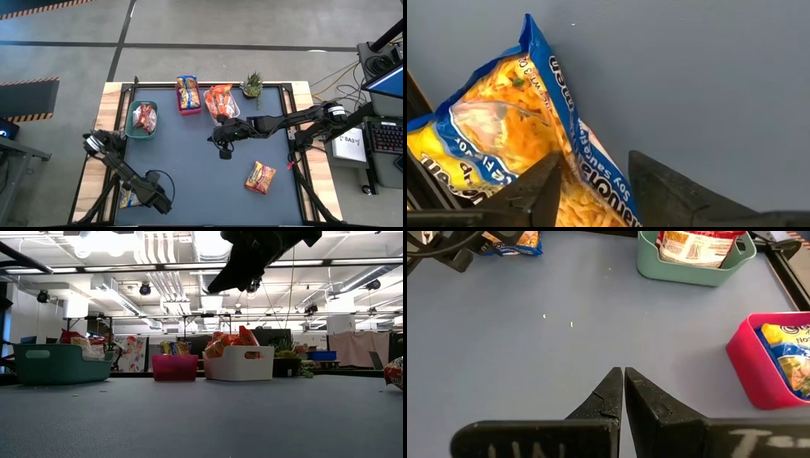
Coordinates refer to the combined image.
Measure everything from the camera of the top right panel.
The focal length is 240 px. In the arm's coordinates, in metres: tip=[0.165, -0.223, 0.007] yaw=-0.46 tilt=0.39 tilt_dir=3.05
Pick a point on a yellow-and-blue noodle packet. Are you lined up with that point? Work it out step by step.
Yellow-and-blue noodle packet: at (508, 123)
Spot straight below the gripper: (596, 160)
Offset right in the image ≈ -0.037 m
Offset up in the image ≈ 0.018 m
Image right, in the arm's axes = (cos(yaw), sin(yaw)) = (cos(-0.46), sin(-0.46)) = (0.896, -0.444)
Image up, in the arm's axes = (-sin(yaw), cos(yaw)) = (0.444, 0.896)
Move = offset right × image right + offset up × image up = -0.037 × (0.896, -0.444) + 0.018 × (0.444, 0.896) = (-0.025, 0.033) m
Target = tip + move = (0.165, -0.223) + (-0.025, 0.033) = (0.140, -0.190) m
Distance to move = √((-0.025)² + 0.033²) = 0.041 m
Lined up (within 0.02 m)? 0.041 ≥ 0.02, so no
